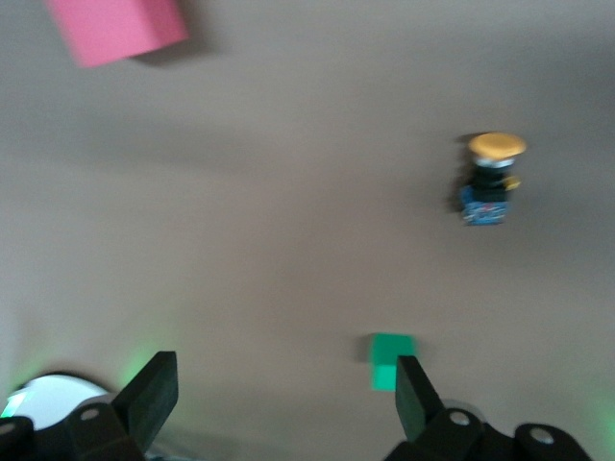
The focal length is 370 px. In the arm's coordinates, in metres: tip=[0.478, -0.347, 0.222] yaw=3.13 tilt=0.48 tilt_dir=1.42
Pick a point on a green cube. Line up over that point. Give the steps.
Green cube: at (389, 346)
Where the gripper would land: (314, 171)
Error right in the image ~ 0.091 m
Error up in the image ~ -0.226 m
Image right, in the arm's axes = (cos(yaw), sin(yaw)) = (cos(3.13), sin(3.13)) = (-1.000, 0.012)
Image up, in the arm's axes = (-sin(yaw), cos(yaw)) = (-0.012, -1.000)
Move = error right * image right + error up * image up = 0.091 * (-1.000, 0.012) + (-0.226) * (-0.012, -1.000) = (-0.088, 0.227) m
Target = tip + move = (0.478, -0.347) + (-0.088, 0.227) = (0.390, -0.120) m
Distance to move = sqrt((-0.088)**2 + 0.227**2) = 0.243 m
Already lined up (within 0.02 m)? 0.243 >= 0.02, so no
